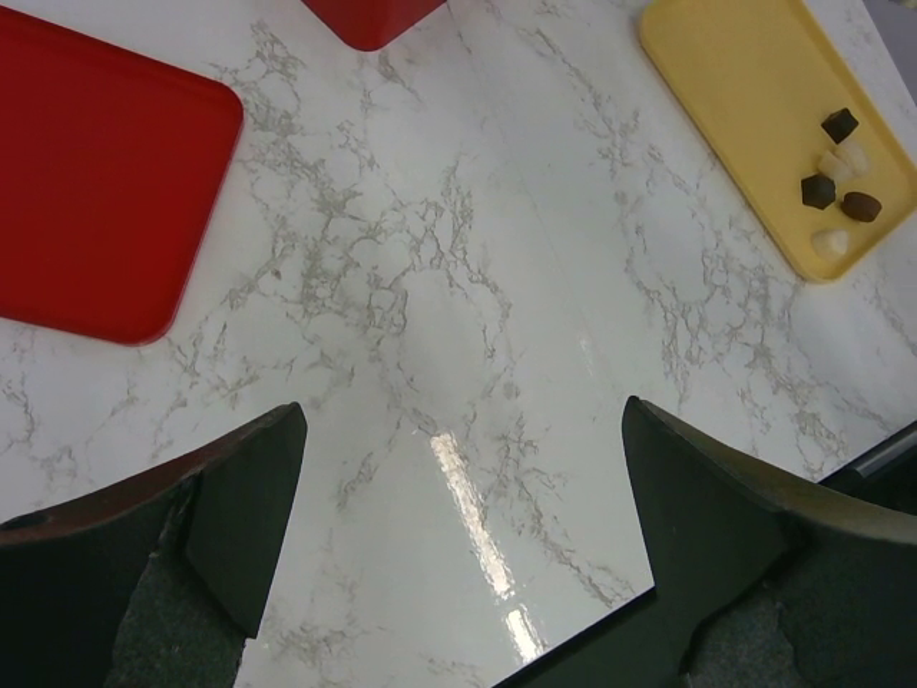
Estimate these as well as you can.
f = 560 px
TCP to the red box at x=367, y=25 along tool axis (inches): 14
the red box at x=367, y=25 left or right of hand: left
